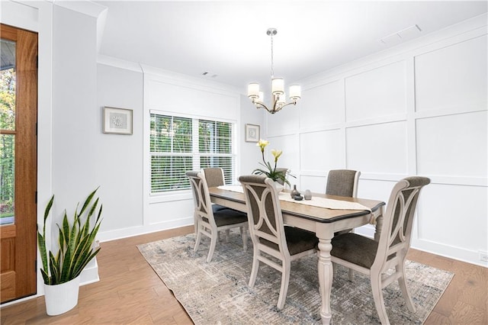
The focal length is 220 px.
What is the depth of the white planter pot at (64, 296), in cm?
169.8
